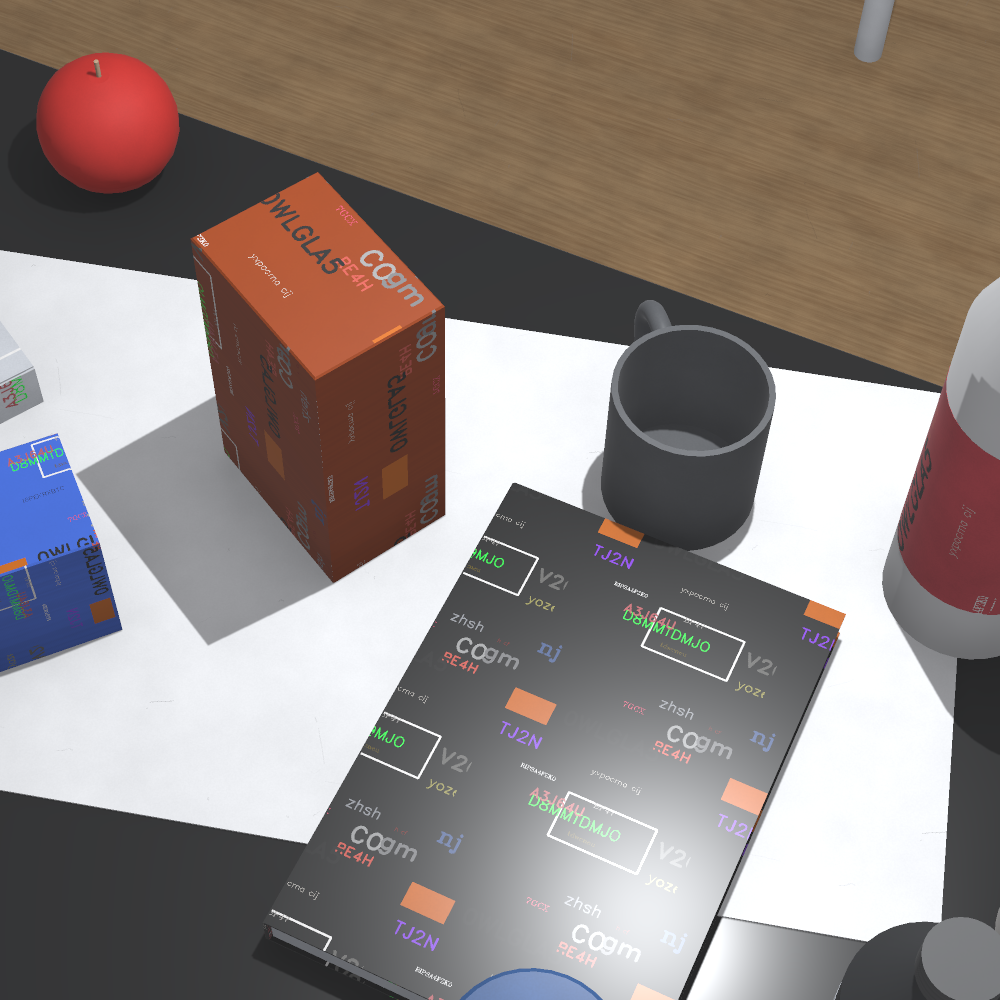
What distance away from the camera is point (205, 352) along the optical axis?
102.6 cm

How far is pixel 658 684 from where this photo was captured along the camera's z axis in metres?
0.905

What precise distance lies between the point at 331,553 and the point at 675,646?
0.530 ft

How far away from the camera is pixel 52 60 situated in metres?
2.006

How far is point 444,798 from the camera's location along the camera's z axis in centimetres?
87.2

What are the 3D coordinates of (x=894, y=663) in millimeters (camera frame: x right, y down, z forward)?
(181, 75, 934)

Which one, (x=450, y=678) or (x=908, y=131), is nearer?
(x=450, y=678)

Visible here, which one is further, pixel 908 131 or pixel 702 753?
pixel 908 131

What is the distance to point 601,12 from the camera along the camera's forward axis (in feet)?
6.757

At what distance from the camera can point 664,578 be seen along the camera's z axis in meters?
0.936

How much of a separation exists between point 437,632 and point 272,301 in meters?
0.173

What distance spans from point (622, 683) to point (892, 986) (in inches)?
9.20

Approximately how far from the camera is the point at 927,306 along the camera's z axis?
1853 mm

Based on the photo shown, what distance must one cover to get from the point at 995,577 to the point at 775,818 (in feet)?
0.463

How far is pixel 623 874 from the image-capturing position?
85.4cm

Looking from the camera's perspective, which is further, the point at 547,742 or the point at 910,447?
the point at 910,447

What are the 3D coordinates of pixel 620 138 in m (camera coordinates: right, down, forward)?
(0.116, -0.348, 1.963)

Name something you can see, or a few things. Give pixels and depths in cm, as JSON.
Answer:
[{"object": "box", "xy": [326, 373], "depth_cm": 82.4}]
